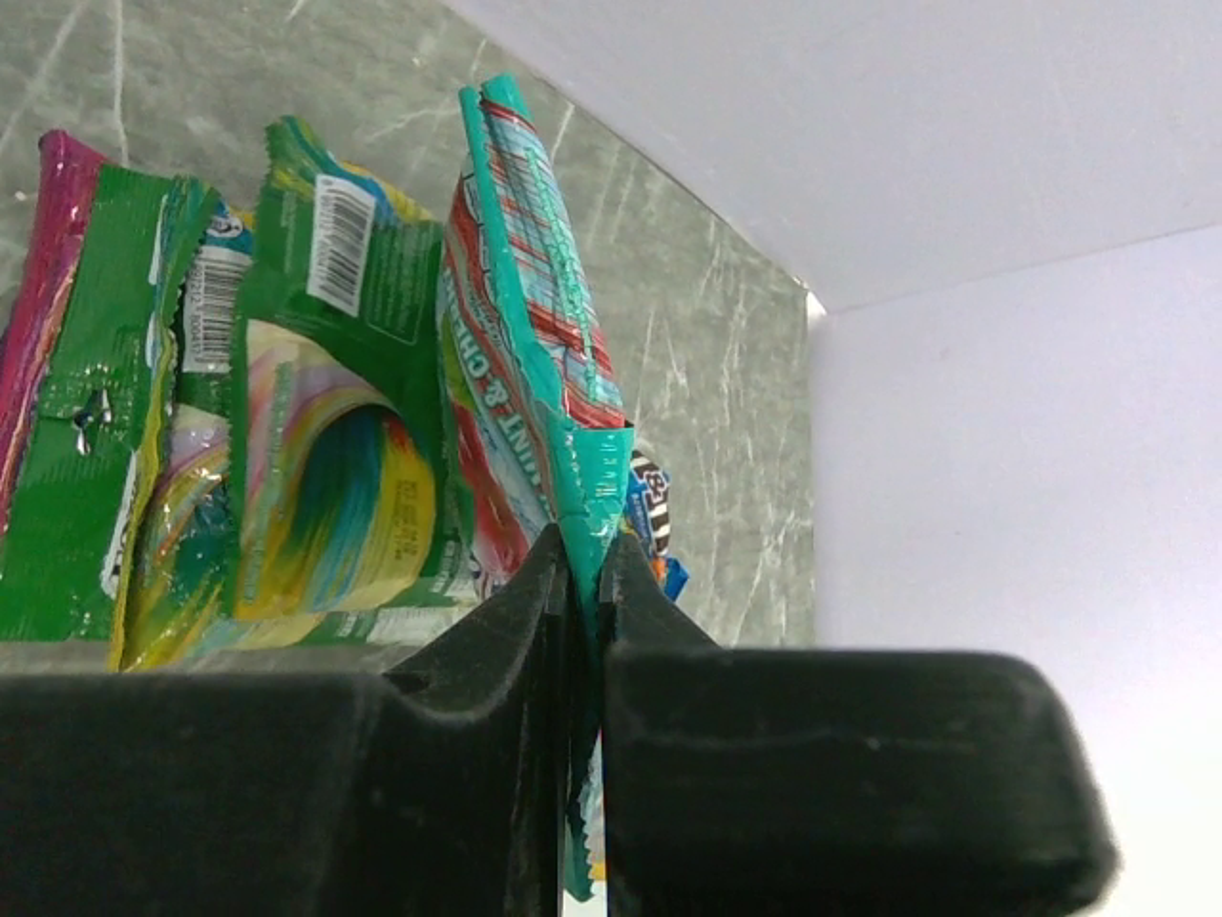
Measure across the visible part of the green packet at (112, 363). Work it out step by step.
Actual size ≈ 13.3 cm
Opposite edges: (51, 640), (154, 178)
Apparent size = √((154 − 51)² + (640 − 178)²) = 473 px
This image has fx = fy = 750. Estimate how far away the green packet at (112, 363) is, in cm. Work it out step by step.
Distance from the camera = focal length × actual size ÷ apparent size = 750 × 13.3 ÷ 473 = 21.1 cm
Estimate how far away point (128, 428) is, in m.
0.20
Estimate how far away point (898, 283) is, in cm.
67.7
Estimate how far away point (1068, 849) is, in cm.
2.9
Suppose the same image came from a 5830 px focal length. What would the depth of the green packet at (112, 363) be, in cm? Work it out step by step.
Distance from the camera = focal length × actual size ÷ apparent size = 5830 × 13.3 ÷ 473 = 163.9 cm
